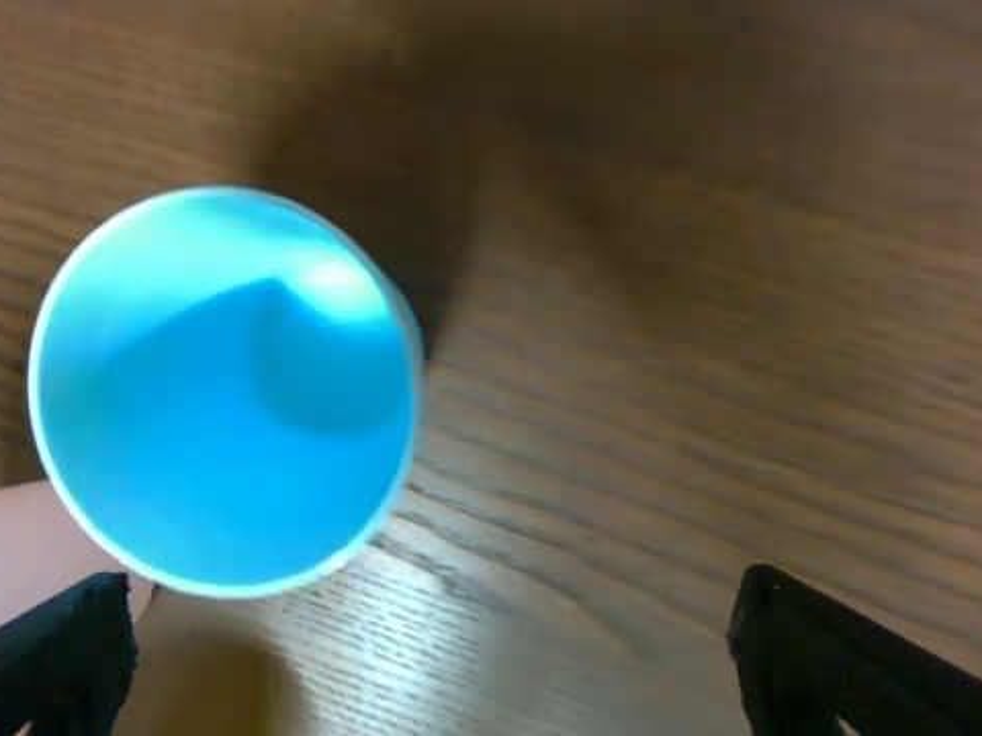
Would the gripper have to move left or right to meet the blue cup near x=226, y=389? Left.
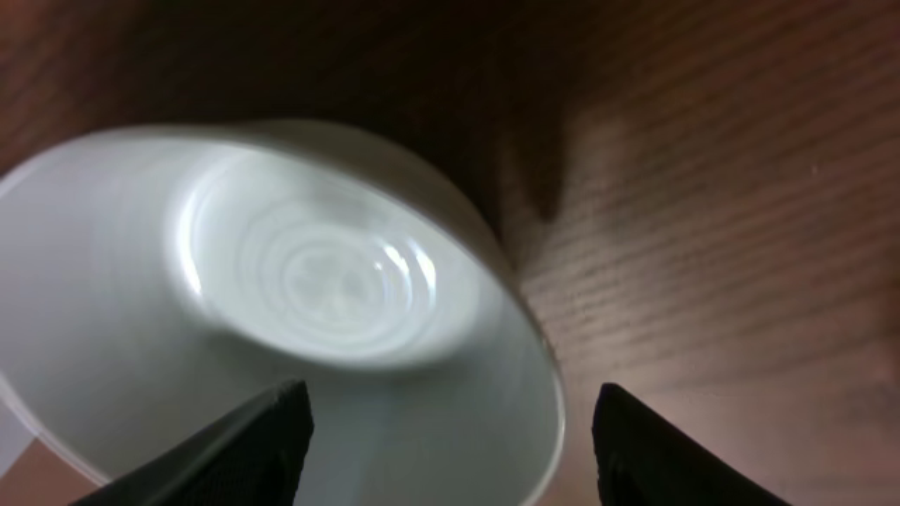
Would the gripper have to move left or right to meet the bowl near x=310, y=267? Left.
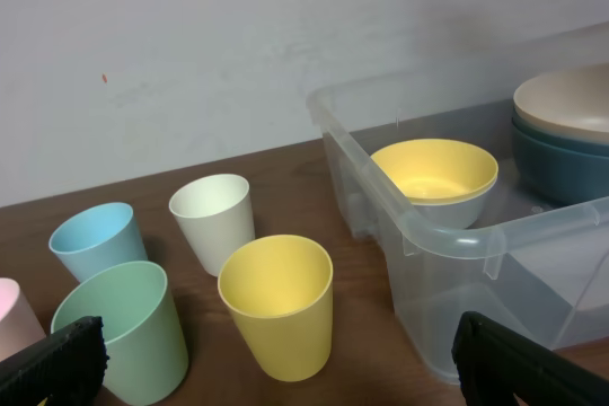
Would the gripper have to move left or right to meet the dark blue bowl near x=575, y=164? Right.
